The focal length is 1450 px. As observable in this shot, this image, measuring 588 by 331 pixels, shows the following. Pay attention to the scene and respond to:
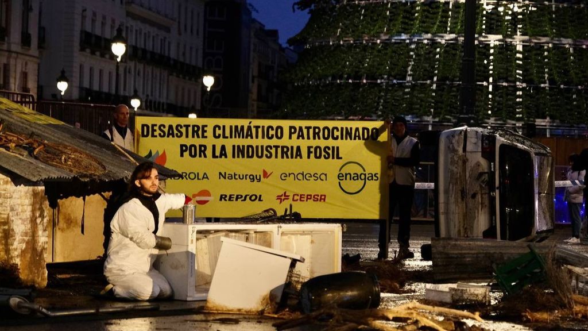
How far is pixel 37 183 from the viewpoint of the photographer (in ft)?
50.0

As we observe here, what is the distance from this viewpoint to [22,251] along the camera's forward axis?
49.3 ft

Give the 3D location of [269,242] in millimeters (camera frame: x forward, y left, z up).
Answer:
(15523, 268, -822)

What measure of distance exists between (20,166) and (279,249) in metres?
2.88

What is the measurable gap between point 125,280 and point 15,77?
63.9 metres

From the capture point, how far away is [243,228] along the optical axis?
15.2m

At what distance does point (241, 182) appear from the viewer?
20953mm

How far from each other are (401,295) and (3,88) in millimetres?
60944

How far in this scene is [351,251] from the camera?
73.1 feet

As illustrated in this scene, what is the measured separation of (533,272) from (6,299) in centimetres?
550

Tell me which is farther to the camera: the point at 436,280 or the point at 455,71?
the point at 455,71

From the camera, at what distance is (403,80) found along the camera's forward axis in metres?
41.0

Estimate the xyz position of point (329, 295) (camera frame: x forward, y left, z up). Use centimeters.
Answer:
(1332, -33, -120)

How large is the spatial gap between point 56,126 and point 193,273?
13.8 feet

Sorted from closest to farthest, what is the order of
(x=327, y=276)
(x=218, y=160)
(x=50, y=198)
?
(x=327, y=276), (x=50, y=198), (x=218, y=160)

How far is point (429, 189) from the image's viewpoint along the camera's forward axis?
3434cm

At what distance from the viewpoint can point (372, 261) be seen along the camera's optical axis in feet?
65.4

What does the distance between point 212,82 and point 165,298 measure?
126ft

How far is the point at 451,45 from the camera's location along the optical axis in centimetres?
4103

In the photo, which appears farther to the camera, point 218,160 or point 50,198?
point 218,160

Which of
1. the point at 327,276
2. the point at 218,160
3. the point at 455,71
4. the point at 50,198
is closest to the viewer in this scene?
the point at 327,276

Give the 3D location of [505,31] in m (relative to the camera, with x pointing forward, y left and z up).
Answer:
(41.16, -6.00, 3.80)
